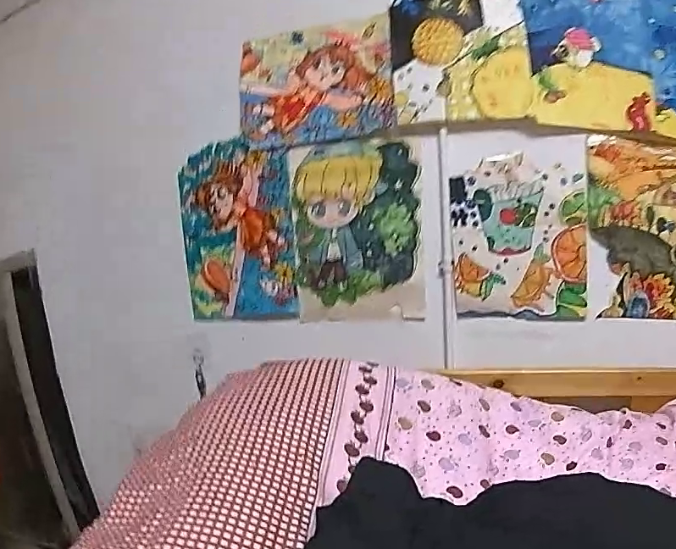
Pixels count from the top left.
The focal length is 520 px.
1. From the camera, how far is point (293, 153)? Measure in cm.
103.1cm
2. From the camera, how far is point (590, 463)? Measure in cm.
60.7cm
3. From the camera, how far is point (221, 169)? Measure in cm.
107.0cm
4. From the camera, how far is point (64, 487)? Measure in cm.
125.0cm
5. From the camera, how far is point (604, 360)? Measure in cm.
93.8cm
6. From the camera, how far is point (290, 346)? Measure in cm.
108.3cm
